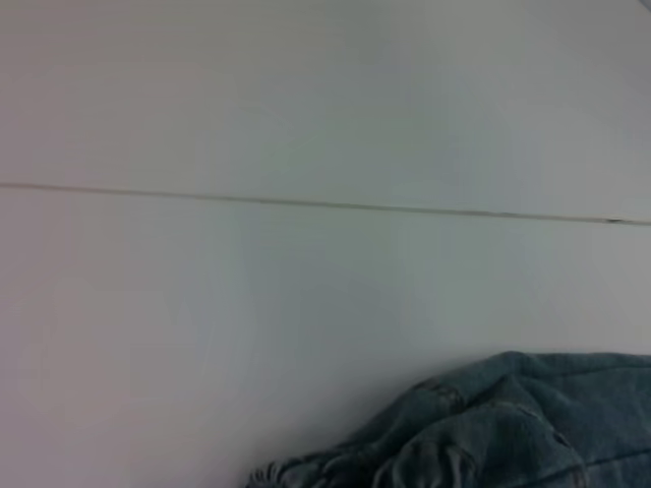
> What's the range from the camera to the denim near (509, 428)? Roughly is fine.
About 11 inches from the camera.
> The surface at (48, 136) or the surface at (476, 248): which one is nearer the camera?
the surface at (48, 136)
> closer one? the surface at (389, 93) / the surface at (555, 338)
It's the surface at (555, 338).
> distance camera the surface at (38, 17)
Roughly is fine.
About 16 inches from the camera.
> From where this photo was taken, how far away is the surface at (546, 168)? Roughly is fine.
20 inches from the camera.
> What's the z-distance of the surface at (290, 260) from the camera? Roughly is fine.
It's roughly 13 inches from the lens.
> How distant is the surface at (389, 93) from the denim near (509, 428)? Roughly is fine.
Straight line: 12 inches.
